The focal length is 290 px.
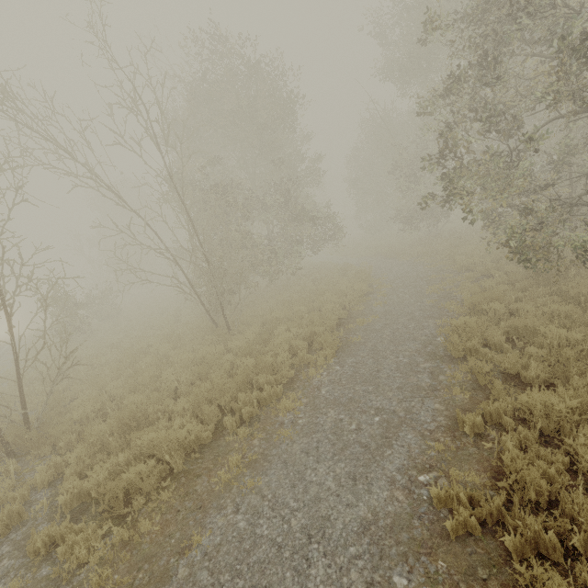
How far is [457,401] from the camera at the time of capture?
548 centimetres

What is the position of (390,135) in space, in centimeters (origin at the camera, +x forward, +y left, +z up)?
(2083, -680, 1123)

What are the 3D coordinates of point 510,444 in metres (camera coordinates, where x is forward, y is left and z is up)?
(4.11, -3.02, -2.10)

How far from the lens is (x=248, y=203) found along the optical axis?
15.8 m

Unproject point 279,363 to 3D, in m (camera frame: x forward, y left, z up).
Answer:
(8.41, 0.41, -1.98)

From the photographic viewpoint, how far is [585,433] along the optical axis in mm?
3812

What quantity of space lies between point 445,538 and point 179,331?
41.7 ft

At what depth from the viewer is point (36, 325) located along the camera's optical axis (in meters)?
30.0

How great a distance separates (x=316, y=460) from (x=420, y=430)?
185 cm

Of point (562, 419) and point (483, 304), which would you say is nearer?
point (562, 419)

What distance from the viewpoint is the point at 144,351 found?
12.2 metres

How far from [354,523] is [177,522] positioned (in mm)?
2642

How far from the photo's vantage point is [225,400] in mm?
7301

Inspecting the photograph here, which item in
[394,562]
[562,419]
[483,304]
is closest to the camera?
[394,562]

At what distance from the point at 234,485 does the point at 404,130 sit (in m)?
28.3

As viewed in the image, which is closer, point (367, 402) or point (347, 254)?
point (367, 402)

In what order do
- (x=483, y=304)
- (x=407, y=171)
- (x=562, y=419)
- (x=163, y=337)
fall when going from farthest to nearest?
(x=407, y=171) > (x=163, y=337) > (x=483, y=304) > (x=562, y=419)

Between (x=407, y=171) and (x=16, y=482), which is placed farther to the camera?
(x=407, y=171)

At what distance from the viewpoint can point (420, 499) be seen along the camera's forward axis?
3.89 meters

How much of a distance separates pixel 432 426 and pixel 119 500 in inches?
208

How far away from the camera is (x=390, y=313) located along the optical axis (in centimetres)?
1066

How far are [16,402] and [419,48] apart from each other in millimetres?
24039

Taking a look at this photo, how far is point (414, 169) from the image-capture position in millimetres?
20531
